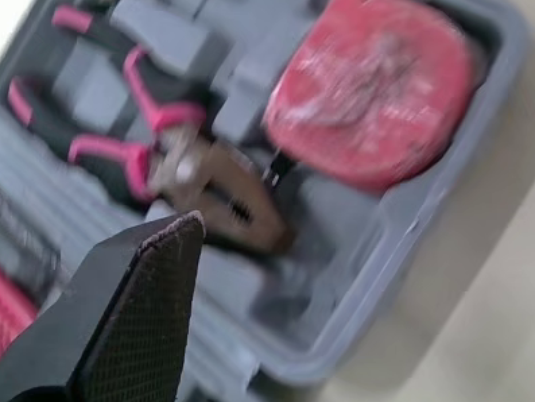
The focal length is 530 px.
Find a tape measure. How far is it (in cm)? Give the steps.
Location: (369, 81)
Edges: (329, 176), (420, 3)
Apparent size = √((420 - 329)² + (176 - 3)²) = 195 px
Actual size ≈ 5.3 cm
Distance from the camera = focal length × actual size / apparent size = 530 × 5.3 / 195 = 14.4 cm
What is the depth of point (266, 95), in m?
0.169
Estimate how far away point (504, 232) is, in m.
0.131
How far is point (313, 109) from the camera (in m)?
0.149
